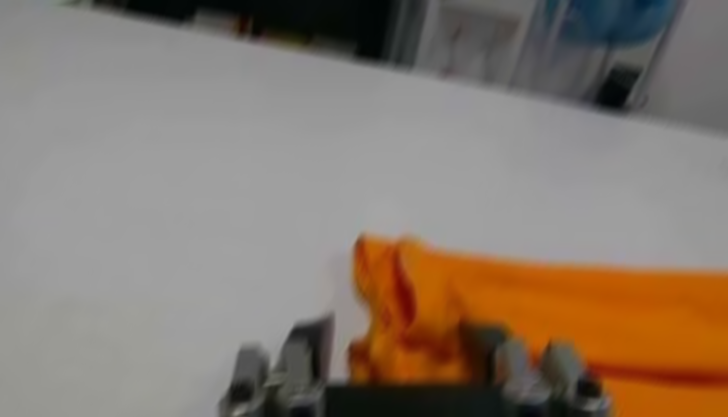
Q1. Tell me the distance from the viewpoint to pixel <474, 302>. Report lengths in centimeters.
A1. 25.2

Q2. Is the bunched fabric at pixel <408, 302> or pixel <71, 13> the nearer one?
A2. bunched fabric at pixel <408, 302>

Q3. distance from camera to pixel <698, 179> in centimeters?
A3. 46.9

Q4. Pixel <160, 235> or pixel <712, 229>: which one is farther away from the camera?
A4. pixel <712, 229>

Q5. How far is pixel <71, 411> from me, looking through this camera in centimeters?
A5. 17.0

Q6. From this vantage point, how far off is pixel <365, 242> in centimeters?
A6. 27.2

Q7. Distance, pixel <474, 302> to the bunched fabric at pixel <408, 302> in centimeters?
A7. 3.5

